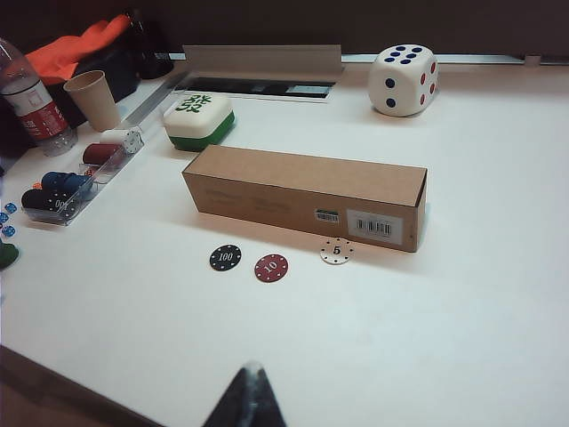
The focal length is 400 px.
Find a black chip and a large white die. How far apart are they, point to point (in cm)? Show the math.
Black chip: pixel (224, 258), depth ≈ 48.2 cm
Large white die: pixel (404, 73), depth ≈ 58.4 cm
Difference across the image ≈ 35.2 cm
Depth difference = 58.4 − 48.2 = 10.2 cm
Distance = √(difference across the image² + depth difference²) = √(35.2² + 10.2²) = 36.6 cm
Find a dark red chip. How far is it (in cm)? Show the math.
Pixel: (271, 267)
Opposite edges: (254, 271), (287, 265)
Apparent size = √((287 − 254)² + (271 − 265)²) = 34 px
Physical size ≈ 3.9 cm
Distance = focal length × physical size ÷ apparent size = 400 × 3.9 ÷ 34 = 45.9 cm
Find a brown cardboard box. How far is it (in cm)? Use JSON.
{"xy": [364, 202], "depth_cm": 41.9}
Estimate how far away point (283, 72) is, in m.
0.82
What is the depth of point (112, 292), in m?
0.48
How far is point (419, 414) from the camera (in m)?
0.32
